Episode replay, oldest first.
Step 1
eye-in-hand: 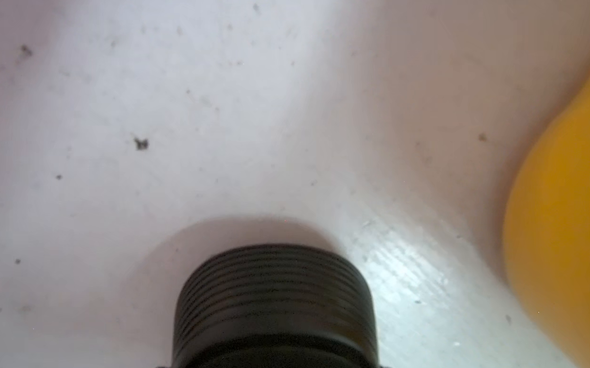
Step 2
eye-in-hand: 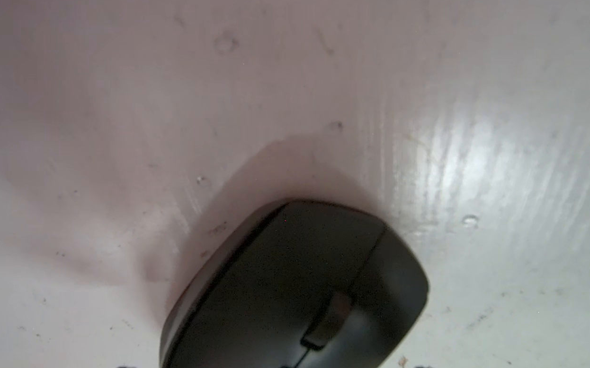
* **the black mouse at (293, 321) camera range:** 3.0 inches
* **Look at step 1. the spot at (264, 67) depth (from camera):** 3.3 inches
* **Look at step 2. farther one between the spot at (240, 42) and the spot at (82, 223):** the spot at (82, 223)
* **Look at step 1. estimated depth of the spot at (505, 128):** 3.6 inches
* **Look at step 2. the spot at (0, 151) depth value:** 3.1 inches
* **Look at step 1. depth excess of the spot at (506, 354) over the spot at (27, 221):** 0.8 inches
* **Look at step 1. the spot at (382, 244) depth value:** 3.8 inches
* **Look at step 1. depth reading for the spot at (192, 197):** 3.5 inches
